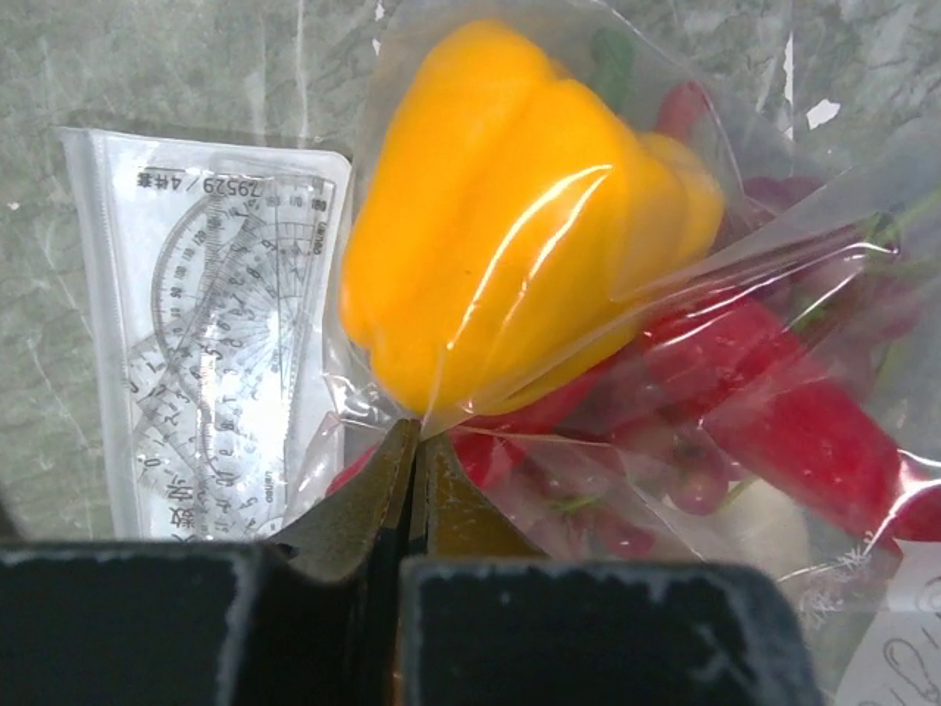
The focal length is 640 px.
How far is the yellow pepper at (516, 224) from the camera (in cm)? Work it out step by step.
Real size ≈ 6.8 cm
Endpoints: (395, 397), (602, 102)
Size in pixels = √((602 − 395)² + (397 − 102)²) = 360 px
Depth = focal length × real size / size in pixels = 640 × 6.8 / 360 = 12.1 cm
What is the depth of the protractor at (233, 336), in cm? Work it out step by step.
Real size ≈ 7.6 cm
Endpoints: (91, 332), (325, 339)
Size in pixels = √((325 − 91)² + (339 − 332)²) = 234 px
Depth = focal length × real size / size in pixels = 640 × 7.6 / 234 = 20.8 cm
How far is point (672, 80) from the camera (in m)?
0.17
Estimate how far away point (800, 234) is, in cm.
17.8
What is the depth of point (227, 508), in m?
0.22
